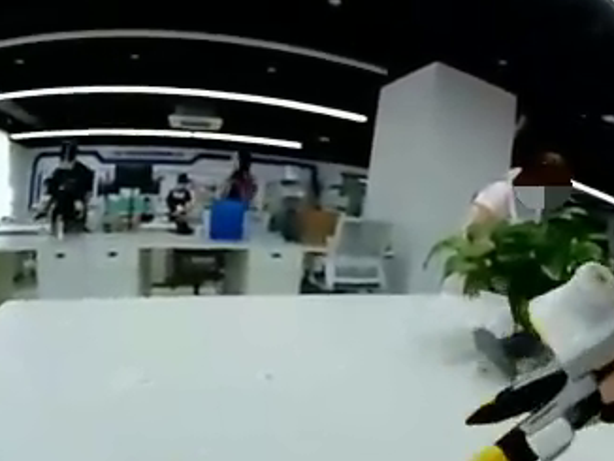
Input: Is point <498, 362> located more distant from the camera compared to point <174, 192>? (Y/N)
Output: N
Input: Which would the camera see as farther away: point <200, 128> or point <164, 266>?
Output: point <200, 128>
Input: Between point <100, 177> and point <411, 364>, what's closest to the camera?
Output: point <411, 364>
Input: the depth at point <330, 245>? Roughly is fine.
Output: about 2.8 m
